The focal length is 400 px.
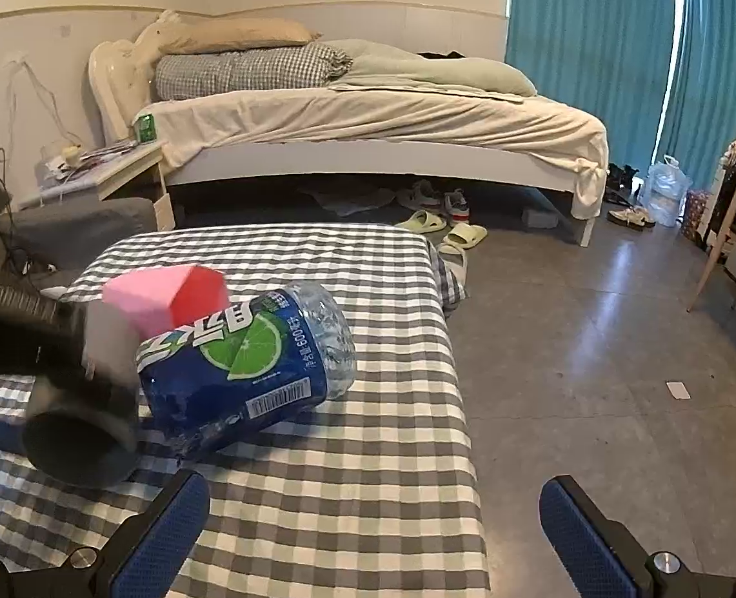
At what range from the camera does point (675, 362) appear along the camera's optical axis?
101.9cm

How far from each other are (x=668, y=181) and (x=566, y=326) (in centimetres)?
185.3

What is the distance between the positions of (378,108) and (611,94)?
2.543 m

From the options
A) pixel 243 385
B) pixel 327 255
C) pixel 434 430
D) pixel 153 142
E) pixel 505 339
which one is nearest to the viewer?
pixel 243 385

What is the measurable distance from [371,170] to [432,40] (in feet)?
5.848

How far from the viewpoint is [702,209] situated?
1.893 metres

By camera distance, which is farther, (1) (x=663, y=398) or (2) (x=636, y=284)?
(2) (x=636, y=284)

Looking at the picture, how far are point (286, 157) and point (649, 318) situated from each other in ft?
4.967

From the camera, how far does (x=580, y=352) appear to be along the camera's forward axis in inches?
41.45

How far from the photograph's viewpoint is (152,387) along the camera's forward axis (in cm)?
16.4

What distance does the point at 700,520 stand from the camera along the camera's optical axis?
56.6 cm

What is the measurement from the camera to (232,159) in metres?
1.465

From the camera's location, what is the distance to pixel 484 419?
0.856m

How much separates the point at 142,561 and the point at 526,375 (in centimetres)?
103.8

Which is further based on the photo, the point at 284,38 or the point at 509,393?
the point at 284,38

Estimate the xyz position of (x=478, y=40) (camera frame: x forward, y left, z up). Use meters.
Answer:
(2.456, -0.794, 1.983)

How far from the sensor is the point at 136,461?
0.186 m

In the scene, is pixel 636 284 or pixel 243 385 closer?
pixel 243 385

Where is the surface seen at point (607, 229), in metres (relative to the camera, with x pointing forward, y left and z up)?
(1.905, -1.319, 0.431)

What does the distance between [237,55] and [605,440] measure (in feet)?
6.420

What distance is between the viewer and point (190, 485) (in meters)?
0.090

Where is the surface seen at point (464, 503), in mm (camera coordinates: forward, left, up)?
(177, -49, -102)

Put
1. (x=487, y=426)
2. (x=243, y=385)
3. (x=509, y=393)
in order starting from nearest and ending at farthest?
(x=243, y=385)
(x=487, y=426)
(x=509, y=393)
